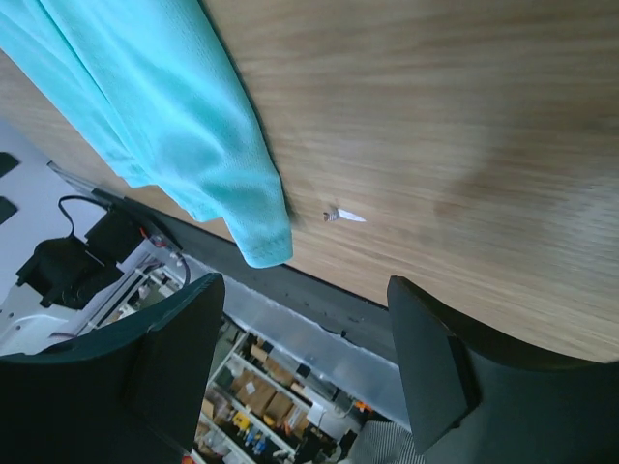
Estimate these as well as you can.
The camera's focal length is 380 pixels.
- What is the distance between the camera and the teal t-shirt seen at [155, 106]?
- 17.4 centimeters
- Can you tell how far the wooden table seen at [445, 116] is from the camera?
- 10.0 centimeters
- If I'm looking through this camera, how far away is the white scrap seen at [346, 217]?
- 17.8 centimeters
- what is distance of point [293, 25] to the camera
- 10.5 centimeters
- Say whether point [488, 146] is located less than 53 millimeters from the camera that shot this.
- No
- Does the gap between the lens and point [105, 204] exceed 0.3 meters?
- Yes
